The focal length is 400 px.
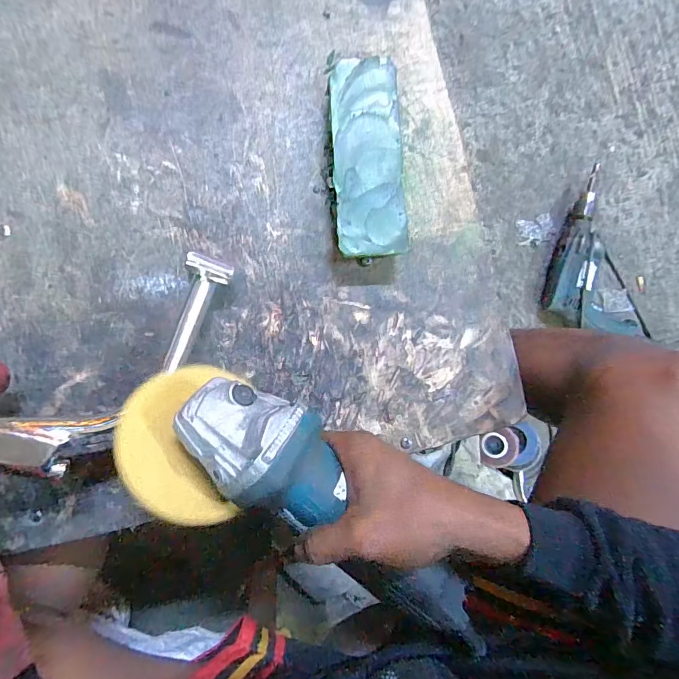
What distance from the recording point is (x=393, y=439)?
0.39 metres

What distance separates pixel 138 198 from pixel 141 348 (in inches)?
5.49

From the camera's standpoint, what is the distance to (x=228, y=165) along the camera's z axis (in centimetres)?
37.7

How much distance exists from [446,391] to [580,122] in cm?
84.9

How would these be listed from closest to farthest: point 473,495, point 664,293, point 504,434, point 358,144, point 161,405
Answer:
1. point 473,495
2. point 161,405
3. point 358,144
4. point 504,434
5. point 664,293

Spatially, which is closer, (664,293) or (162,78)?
(162,78)

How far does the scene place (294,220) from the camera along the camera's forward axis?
0.38m

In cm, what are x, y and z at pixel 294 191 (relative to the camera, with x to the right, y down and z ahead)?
(-4.4, -14.2, 38.2)

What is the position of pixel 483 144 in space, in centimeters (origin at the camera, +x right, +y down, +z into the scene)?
(31.2, -42.2, 86.0)

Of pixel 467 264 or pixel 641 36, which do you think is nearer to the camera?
pixel 467 264

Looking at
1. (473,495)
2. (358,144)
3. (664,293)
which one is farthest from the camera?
(664,293)

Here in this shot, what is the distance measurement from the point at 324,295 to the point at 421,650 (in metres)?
0.35

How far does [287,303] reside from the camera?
38.0 centimetres

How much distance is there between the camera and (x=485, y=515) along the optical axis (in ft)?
0.81

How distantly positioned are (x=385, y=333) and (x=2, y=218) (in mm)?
371

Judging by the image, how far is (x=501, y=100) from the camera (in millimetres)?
875

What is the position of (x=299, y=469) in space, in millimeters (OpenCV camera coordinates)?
(-26, 86, 262)

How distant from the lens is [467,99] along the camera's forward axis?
0.87 meters

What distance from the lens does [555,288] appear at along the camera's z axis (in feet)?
2.72

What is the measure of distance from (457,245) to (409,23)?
0.739 ft

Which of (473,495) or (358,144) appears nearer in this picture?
(473,495)

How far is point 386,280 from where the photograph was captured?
391 millimetres

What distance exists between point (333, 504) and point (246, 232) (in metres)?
0.25
